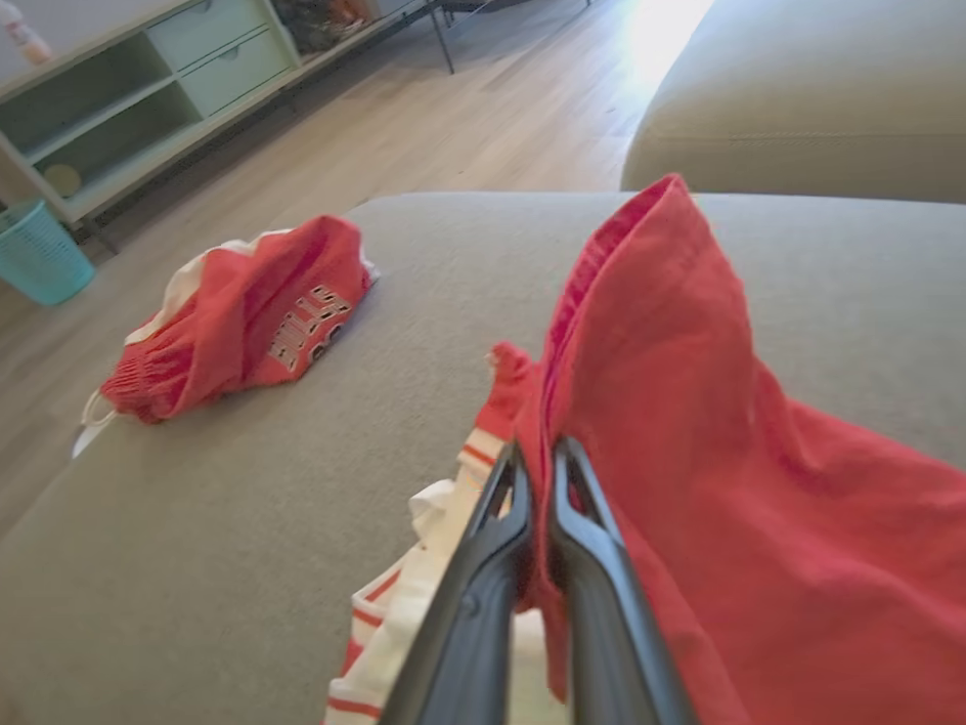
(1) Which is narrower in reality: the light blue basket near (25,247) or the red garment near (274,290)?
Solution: red garment
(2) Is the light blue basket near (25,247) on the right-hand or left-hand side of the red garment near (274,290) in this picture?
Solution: left
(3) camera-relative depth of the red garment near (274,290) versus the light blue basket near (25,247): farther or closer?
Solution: closer
